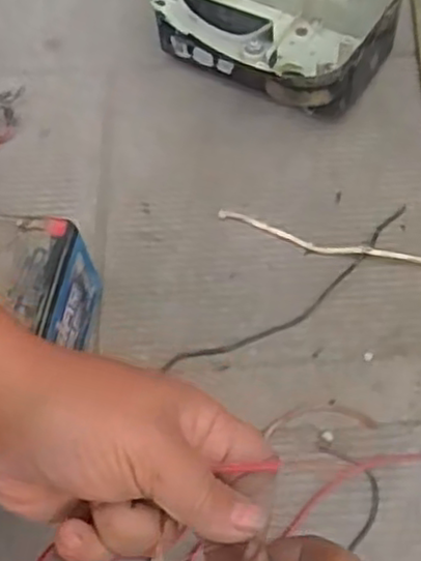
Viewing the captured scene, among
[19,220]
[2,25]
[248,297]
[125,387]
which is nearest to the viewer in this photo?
[125,387]

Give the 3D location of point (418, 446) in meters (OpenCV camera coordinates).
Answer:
(0.157, 0.126, 0.521)

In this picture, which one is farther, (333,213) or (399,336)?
(333,213)

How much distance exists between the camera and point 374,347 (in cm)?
56.9

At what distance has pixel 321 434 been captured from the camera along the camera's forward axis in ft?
1.763

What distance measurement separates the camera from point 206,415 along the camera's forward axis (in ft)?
0.956

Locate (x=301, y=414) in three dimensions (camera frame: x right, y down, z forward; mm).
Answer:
(71, 105, 545)

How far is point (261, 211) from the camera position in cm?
64.5

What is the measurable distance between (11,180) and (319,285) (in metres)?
0.309

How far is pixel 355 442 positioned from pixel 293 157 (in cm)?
27.9

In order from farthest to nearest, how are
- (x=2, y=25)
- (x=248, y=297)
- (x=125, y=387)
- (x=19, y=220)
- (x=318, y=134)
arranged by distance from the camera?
(x=2, y=25), (x=318, y=134), (x=248, y=297), (x=19, y=220), (x=125, y=387)

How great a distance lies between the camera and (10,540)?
0.513 m

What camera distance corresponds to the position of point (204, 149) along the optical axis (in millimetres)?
693

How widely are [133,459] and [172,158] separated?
0.466m

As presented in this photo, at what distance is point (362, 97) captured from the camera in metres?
0.696

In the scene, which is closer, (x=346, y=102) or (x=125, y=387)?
(x=125, y=387)

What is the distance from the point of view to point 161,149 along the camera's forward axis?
697mm

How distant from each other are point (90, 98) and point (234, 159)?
0.171 meters

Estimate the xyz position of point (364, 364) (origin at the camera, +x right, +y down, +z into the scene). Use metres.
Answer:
(0.125, 0.068, 0.562)

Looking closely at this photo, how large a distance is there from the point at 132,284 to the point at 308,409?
18.9 centimetres

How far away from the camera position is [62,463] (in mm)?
259

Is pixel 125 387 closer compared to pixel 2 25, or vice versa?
pixel 125 387

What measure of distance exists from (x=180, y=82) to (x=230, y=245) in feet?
0.697
